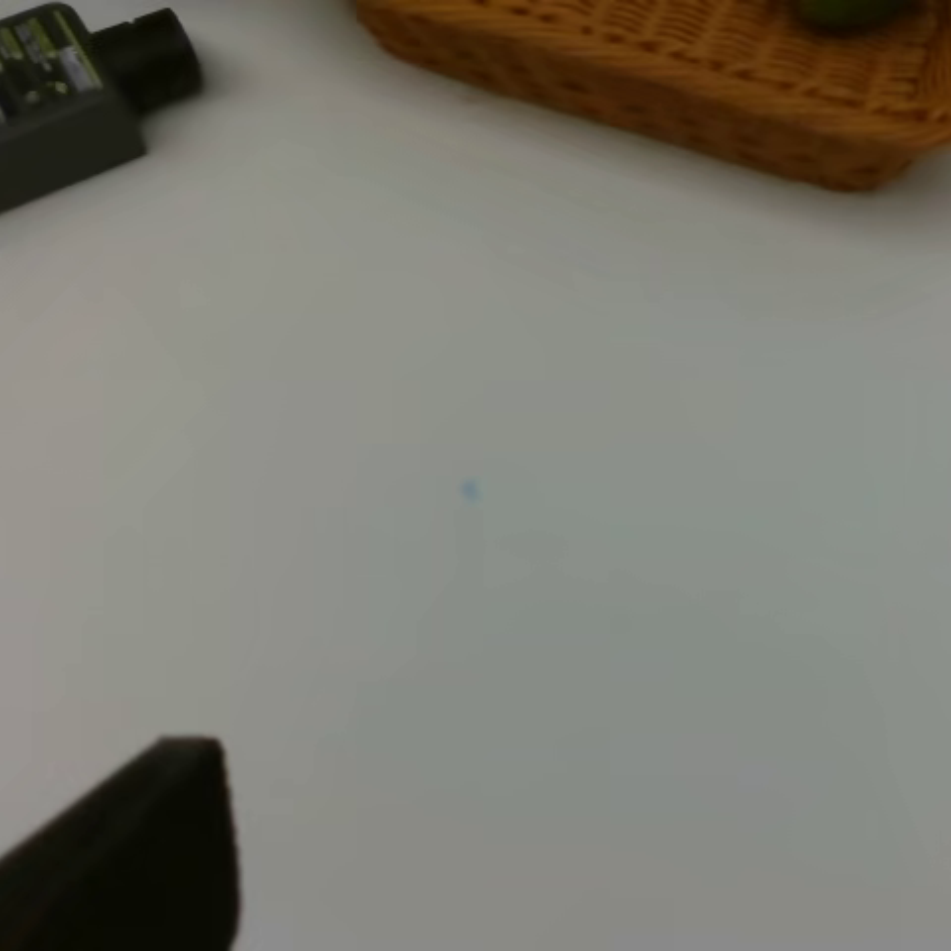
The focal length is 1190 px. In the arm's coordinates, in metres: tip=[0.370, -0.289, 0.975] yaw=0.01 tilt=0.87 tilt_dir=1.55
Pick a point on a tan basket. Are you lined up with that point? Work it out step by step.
Tan basket: at (690, 82)
Going straight down, the gripper lands: below the picture
Offset right in the picture ≈ 0.035 m
Offset up in the picture ≈ 0.308 m
Picture right, in the arm's axes = (cos(yaw), sin(yaw)) = (cos(0.01), sin(0.01)) = (1.000, 0.010)
Picture up, in the arm's axes = (-sin(yaw), cos(yaw)) = (-0.010, 1.000)
Move = offset right · picture right + offset up · picture up = 0.035 · (1.000, 0.010) + 0.308 · (-0.010, 1.000) = (0.032, 0.308) m
New position = tip + move = (0.370, -0.289) + (0.032, 0.308) = (0.402, 0.019) m
Length of the move = √(0.032² + 0.308²) = 0.310 m
Lined up (within 0.02 m)? 0.310 ≥ 0.02, so no
